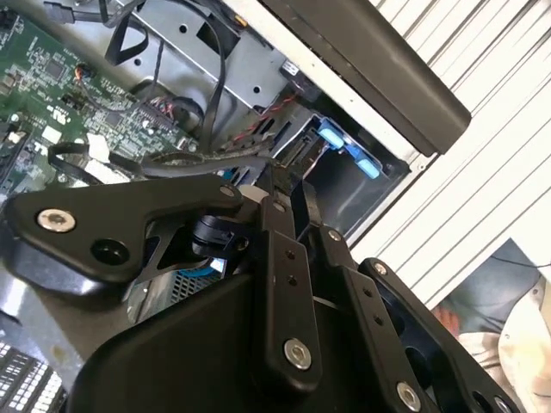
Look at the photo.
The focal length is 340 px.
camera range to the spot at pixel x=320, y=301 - 9.2 cm
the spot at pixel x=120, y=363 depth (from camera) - 5.4 cm
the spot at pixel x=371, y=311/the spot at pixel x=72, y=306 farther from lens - The spot at pixel x=371, y=311
